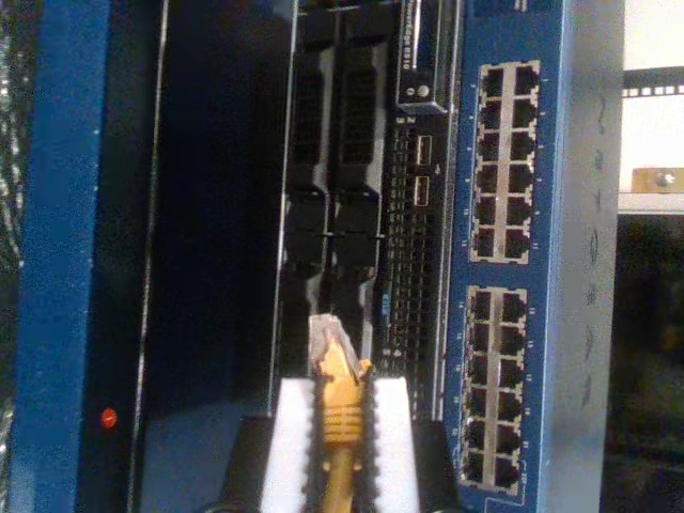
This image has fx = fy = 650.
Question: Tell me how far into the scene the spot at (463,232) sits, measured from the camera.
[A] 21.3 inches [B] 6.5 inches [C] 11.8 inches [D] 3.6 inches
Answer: [C]

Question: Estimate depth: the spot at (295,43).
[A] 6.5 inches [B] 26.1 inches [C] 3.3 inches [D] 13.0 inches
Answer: [D]

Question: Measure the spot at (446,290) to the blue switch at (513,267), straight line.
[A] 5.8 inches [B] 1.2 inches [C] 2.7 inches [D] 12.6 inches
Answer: [B]

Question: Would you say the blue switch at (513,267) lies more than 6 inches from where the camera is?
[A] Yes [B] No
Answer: [A]

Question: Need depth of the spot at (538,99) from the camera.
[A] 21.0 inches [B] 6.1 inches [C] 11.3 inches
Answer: [C]

